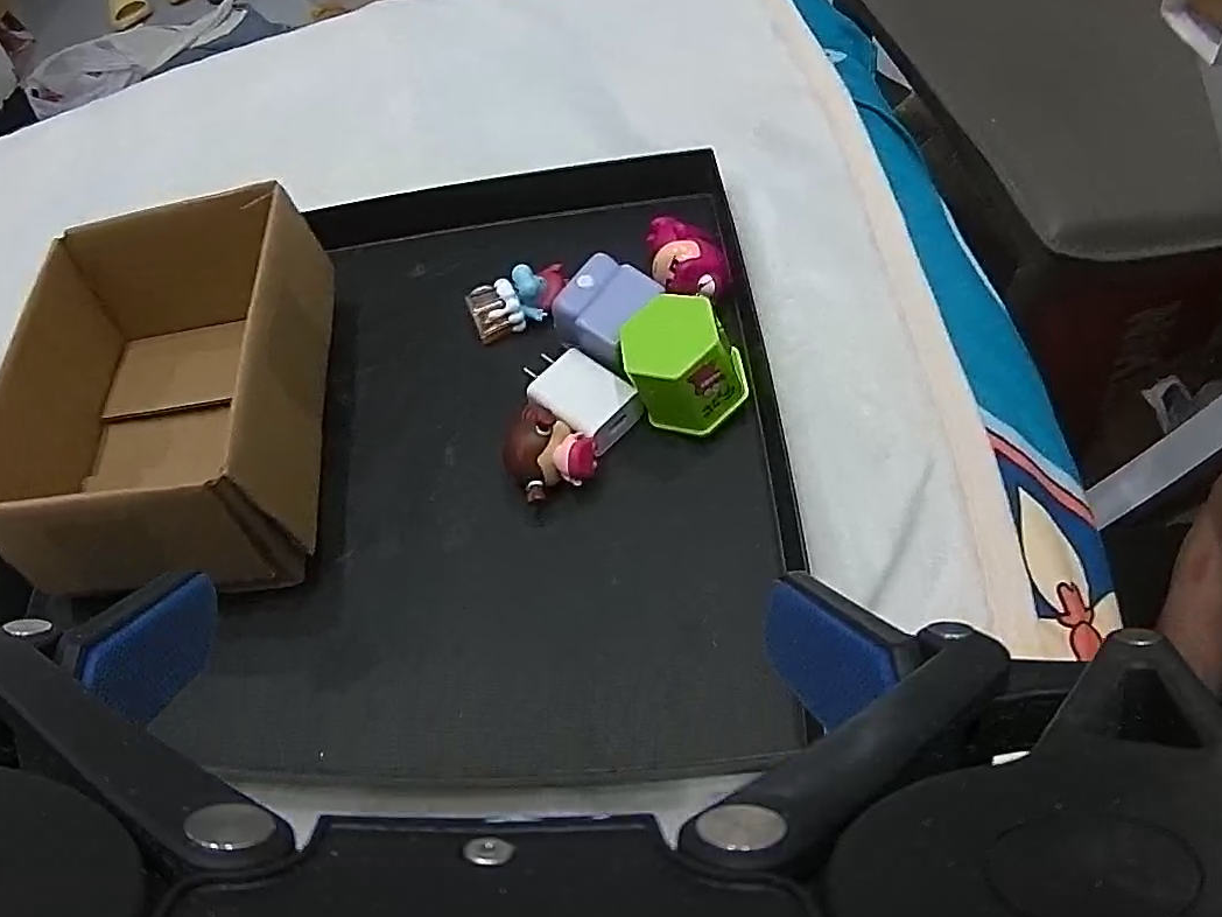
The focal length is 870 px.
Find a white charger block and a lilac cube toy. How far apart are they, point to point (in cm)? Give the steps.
White charger block: at (576, 390), depth ≈ 42.4 cm
Lilac cube toy: at (602, 295), depth ≈ 42.9 cm
Difference in the image plane ≈ 4.8 cm
Depth difference = 42.9 - 42.4 = 0.5 cm
Distance = √(difference in the image plane² + depth difference²) = √(4.8² + 0.5²) = 4.8 cm
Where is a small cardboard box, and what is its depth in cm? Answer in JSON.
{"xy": [148, 432], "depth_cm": 48.0}
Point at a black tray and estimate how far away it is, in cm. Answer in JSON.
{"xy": [465, 637], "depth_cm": 37.7}
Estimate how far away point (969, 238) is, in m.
0.553
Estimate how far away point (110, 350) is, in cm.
50.7
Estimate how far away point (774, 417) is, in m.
0.382
